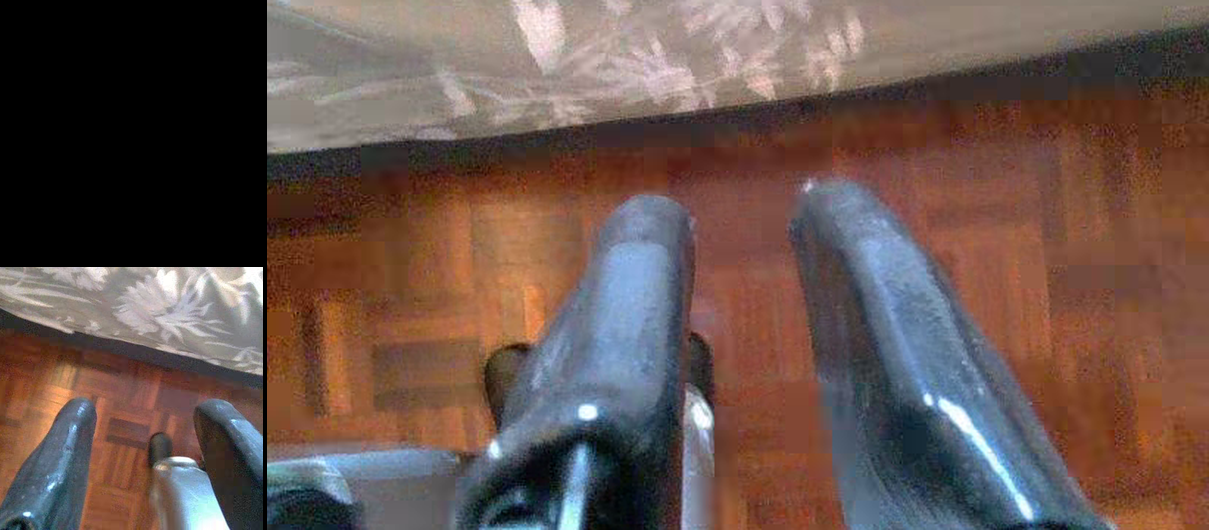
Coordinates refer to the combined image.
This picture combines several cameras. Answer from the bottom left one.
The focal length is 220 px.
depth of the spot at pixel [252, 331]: 343 mm
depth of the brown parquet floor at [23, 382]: 678 mm
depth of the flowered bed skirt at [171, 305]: 327 mm
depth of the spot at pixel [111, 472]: 665 mm
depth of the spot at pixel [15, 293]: 380 mm
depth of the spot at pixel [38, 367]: 681 mm
